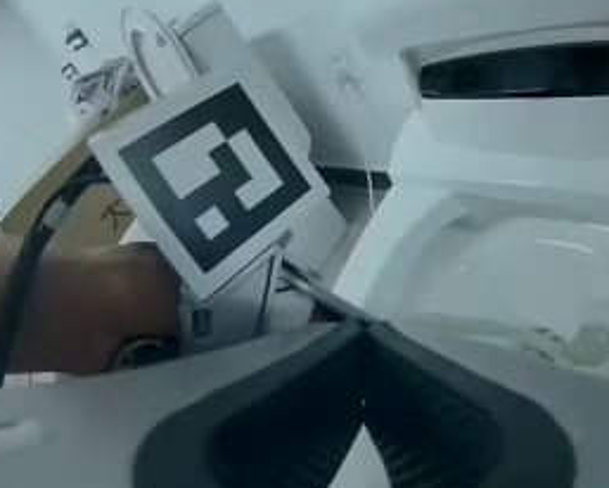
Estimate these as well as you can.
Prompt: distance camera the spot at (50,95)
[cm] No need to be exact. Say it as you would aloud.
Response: three hundred fifty-seven centimetres

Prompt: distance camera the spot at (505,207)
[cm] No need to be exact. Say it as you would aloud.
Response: forty-one centimetres

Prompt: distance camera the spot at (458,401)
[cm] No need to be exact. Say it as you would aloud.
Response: seven centimetres

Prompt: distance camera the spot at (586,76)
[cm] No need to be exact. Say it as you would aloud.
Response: twenty-two centimetres

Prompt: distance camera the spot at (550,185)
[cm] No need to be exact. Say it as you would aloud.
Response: twenty-nine centimetres

